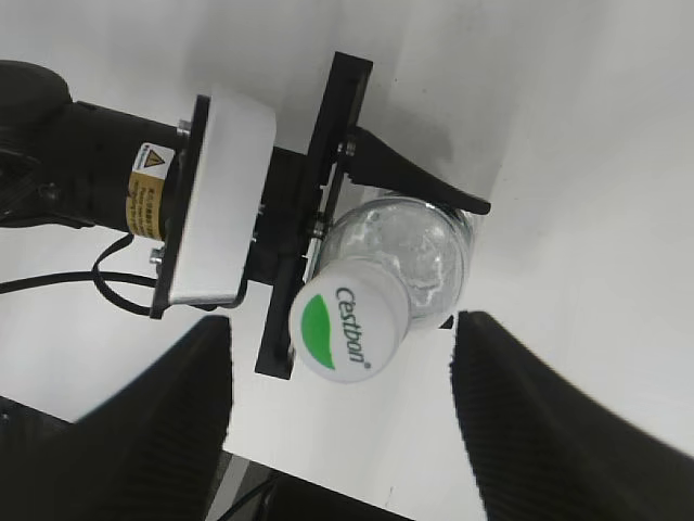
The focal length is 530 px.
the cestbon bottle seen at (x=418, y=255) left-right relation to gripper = right
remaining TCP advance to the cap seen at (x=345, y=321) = 21 mm
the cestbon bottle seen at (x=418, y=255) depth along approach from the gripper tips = 79 mm
